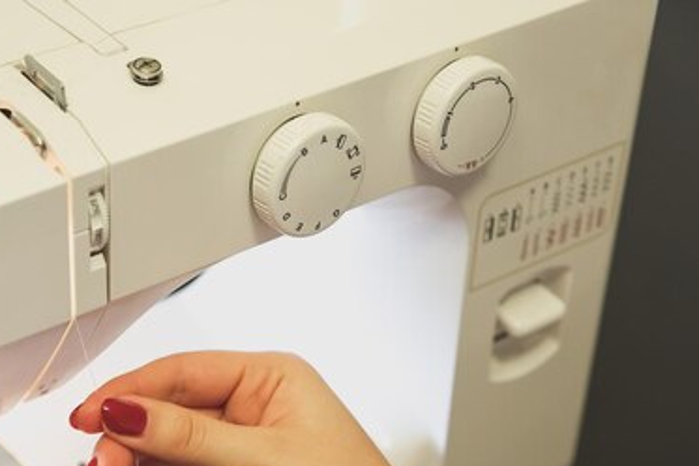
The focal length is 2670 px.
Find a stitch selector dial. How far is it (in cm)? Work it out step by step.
Pixel: (308, 174)
Edge pixels: (272, 227), (343, 122)
Apparent size = √((343 - 272)² + (227 - 122)²) = 127 px
Physical size ≈ 4.6 cm
Depth = focal length × physical size / apparent size = 2670 × 4.6 / 127 = 96.7 cm
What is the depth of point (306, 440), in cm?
99.8
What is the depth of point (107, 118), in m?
0.941
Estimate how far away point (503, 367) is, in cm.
114.1
